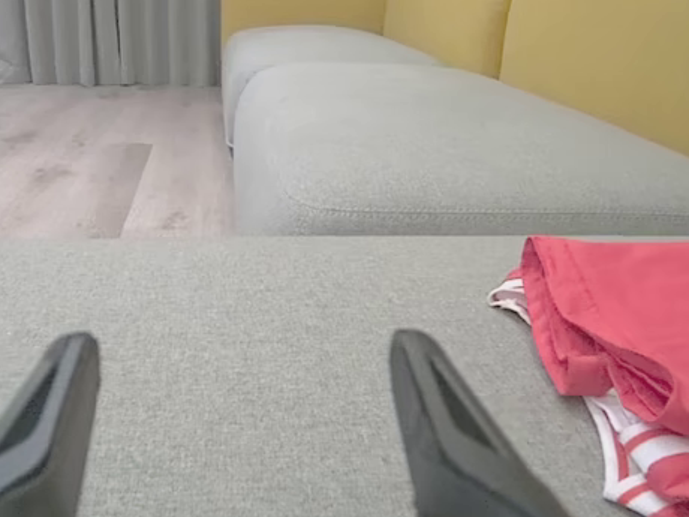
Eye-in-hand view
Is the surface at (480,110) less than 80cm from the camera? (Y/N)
N.
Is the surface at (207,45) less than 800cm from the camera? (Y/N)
Y.
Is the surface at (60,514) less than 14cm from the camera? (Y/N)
Y.
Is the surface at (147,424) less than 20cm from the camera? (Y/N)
N.
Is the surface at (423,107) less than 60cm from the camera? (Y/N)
N.
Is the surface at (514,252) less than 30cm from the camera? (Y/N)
N.
